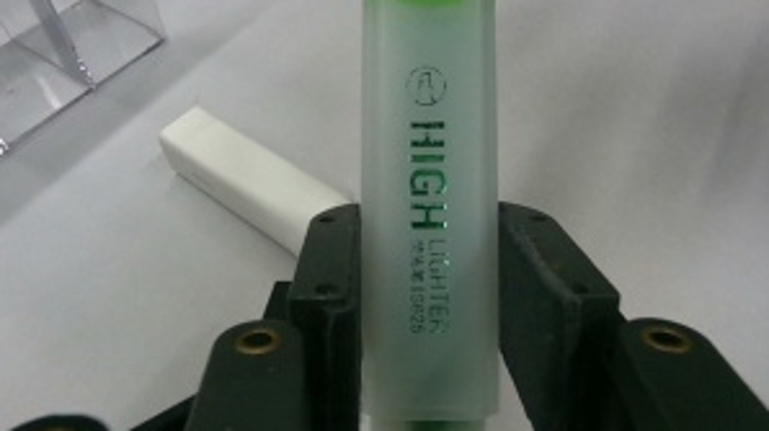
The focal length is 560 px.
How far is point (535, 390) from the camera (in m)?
0.078
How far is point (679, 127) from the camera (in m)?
0.220
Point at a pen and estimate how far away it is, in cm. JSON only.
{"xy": [429, 32], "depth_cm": 8.3}
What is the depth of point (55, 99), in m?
0.218
